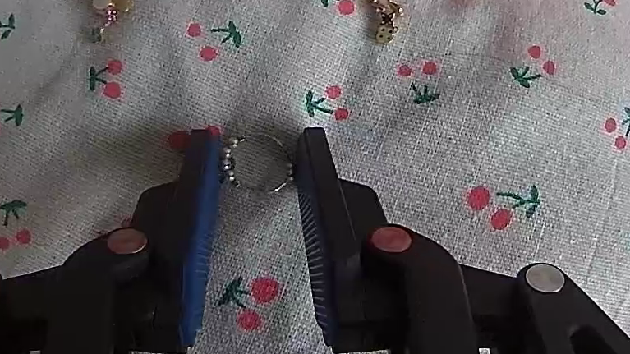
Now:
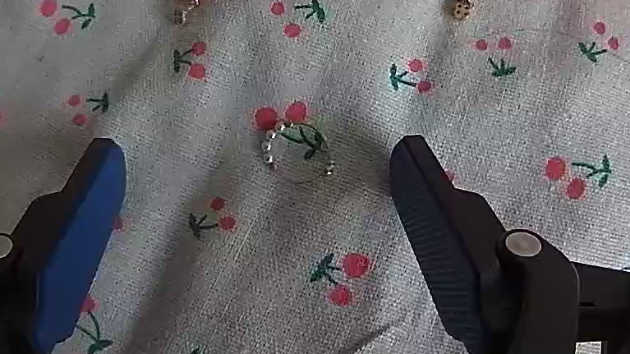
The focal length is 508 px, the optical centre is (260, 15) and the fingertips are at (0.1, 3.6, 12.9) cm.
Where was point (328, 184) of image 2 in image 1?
[238, 207]
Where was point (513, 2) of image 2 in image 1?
[441, 24]
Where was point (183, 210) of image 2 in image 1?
[91, 228]
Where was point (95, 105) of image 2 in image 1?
[8, 116]
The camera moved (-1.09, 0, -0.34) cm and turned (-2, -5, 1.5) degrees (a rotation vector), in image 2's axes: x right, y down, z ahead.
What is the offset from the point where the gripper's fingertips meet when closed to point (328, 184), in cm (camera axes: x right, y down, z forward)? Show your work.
Match in image 1: (238, 207)
Lens distortion: too large to triangulate
Depth ≈ 11.8 cm
Right of the camera ≈ 1.7 cm
Down from the camera ≈ 4.1 cm
Offset = (right, down, depth) - fingertips = (1.7, 4.1, 11.8) - (0.1, 3.6, 12.9) = (1.6, 0.5, -1.1) cm
If I closed now, would that point be between the fingertips? yes
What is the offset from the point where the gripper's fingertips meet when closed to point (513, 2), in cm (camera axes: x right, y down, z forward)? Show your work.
Match in image 1: (441, 24)
Lens distortion: too large to triangulate
Depth ≈ 13.2 cm
Right of the camera ≈ 7.2 cm
Down from the camera ≈ -0.4 cm
Offset = (right, down, depth) - fingertips = (7.2, -0.4, 13.2) - (0.1, 3.6, 12.9) = (7.1, -4.0, 0.3) cm
If I closed now, would that point be between the fingertips? no
